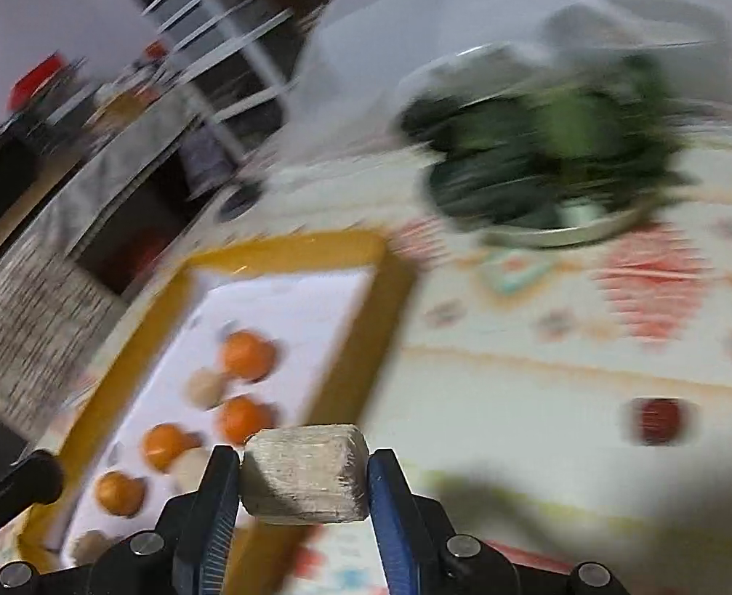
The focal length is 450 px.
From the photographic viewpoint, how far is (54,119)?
125.9cm

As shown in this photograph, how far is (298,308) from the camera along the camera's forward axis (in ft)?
1.11

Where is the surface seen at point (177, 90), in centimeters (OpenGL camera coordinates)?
(-66.1, 78.9, -142.5)

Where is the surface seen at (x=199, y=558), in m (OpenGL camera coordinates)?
(-0.030, -0.048, -0.068)

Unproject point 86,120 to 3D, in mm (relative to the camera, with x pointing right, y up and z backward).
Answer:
(-1004, 701, -1339)

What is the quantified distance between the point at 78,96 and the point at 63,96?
0.07 m

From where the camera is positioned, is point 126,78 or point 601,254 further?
point 126,78

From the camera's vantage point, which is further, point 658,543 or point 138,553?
point 658,543

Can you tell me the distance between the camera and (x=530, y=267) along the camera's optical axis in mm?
270

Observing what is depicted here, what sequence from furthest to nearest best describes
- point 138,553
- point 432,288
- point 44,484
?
point 432,288
point 44,484
point 138,553

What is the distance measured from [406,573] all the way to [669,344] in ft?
0.64

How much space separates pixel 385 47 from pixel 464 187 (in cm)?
27.2

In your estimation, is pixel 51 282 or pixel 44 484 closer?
pixel 44 484

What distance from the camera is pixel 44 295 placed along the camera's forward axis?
842 mm

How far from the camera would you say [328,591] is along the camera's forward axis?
0.592 ft

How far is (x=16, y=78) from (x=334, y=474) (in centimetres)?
210.0

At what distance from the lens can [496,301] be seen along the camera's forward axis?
264 mm

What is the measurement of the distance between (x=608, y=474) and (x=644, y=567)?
4.6cm

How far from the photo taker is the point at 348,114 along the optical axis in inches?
18.66

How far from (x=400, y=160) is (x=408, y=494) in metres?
0.39

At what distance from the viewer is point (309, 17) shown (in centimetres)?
137.8

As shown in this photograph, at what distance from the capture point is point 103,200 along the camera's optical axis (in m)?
1.22

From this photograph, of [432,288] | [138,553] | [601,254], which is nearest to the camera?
[138,553]
